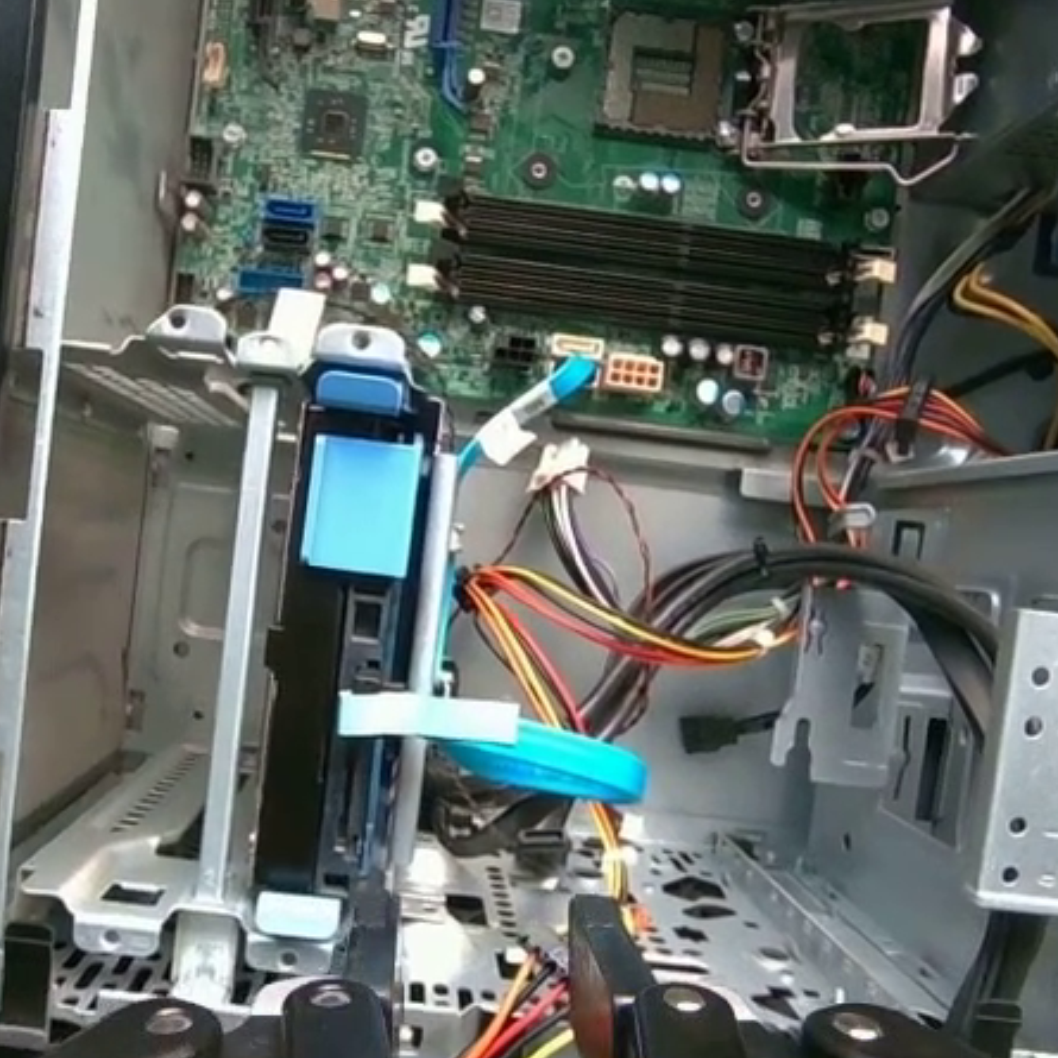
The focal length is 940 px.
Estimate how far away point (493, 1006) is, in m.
0.182
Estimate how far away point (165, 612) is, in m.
0.341
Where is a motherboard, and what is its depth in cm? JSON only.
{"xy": [505, 179], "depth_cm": 32.3}
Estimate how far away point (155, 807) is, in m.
0.255
